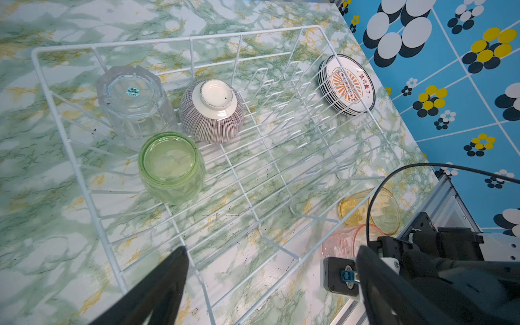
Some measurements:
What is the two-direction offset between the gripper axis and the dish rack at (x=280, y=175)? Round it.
You'd move 0.02m to the right and 0.13m down.

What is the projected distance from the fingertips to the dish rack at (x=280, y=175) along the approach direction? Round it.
The dish rack is 0.26m ahead.

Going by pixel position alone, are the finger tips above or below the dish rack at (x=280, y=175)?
The finger tips appear below the dish rack at (x=280, y=175) in the camera image.

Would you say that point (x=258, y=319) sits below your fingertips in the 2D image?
Yes.

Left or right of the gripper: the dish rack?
Right.

